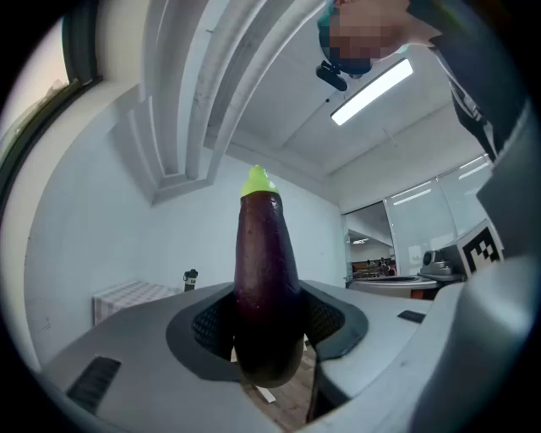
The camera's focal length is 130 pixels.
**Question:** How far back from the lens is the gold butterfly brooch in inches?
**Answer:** not visible

**Question:** Find an eggplant and give the pixel.
**Answer:** (266, 280)

